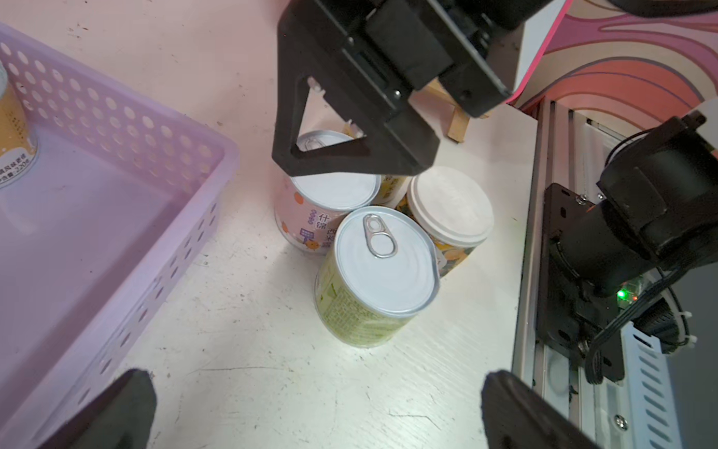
**Seen from the camera, which is farther off, the surface at <607, 305> or the surface at <698, 157>?**
The surface at <607, 305>

**Tell me how far into the scene the surface at <654, 325> sits, measured from the camera. [centimetres]**
37.3 centimeters

**distance from camera to the surface at <8, 16>? [centimetres]**
30.5 centimeters

**How much is the distance from the surface at <342, 344> to the surface at <688, 123>? [centimetres]**
29.2 centimeters

**Report the depth value at the surface at <56, 278>. [centimetres]**
20.7 centimeters

**The surface at <688, 123> is how far from the camera? [centimetres]**
28.0 centimeters

**does the surface at <342, 344> sit further than 50 centimeters away from the lens**
No

